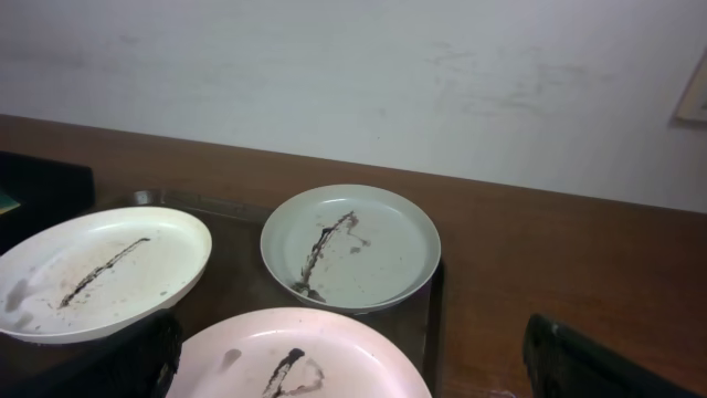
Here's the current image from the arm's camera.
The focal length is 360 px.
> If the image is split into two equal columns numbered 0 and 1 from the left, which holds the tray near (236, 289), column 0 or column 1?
column 0
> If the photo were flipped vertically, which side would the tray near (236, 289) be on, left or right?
left
